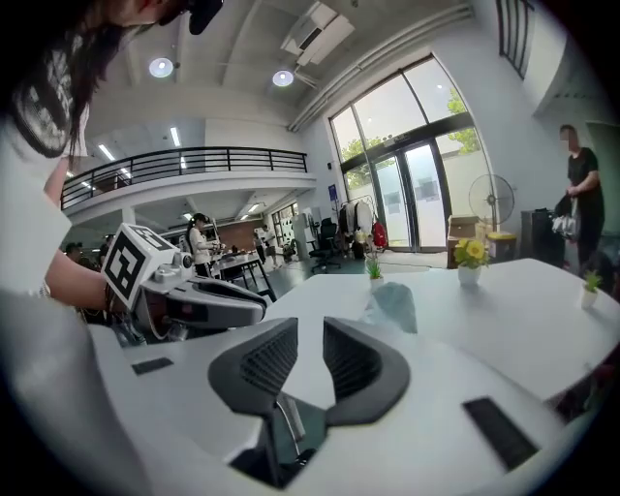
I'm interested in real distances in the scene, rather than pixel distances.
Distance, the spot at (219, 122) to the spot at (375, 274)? ~5.22 meters
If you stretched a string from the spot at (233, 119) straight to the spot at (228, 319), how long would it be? ~5.34 meters
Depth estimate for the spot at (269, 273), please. ~3.91 meters
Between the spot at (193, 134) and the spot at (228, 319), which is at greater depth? The spot at (193, 134)
